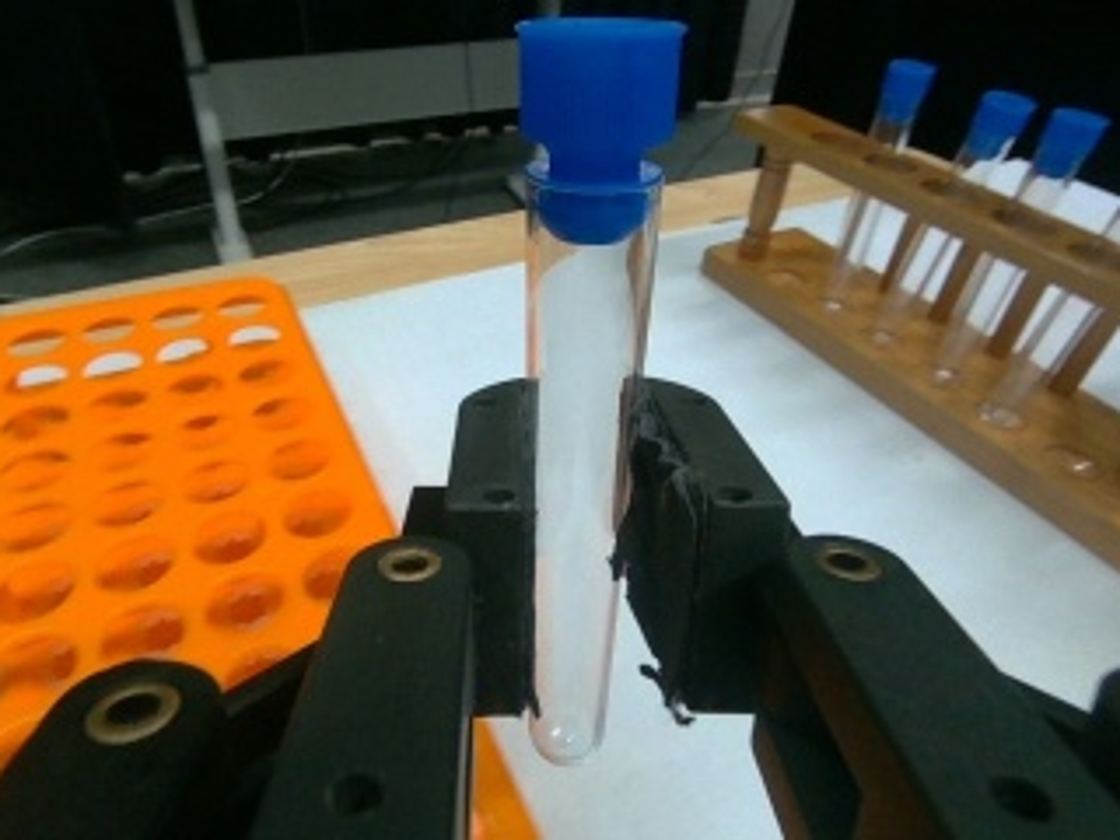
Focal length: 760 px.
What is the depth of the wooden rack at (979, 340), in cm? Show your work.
Physical size ≈ 8.9 cm
Edge pixels: (918, 426), (1063, 224)
Size in pixels = √((1063 − 918)² + (426 − 224)²) = 249 px
Distance = focal length × physical size ÷ size in pixels = 760 × 8.9 ÷ 249 = 27.2 cm
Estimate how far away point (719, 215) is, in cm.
51.8
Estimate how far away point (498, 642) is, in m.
0.084
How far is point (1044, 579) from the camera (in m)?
0.256
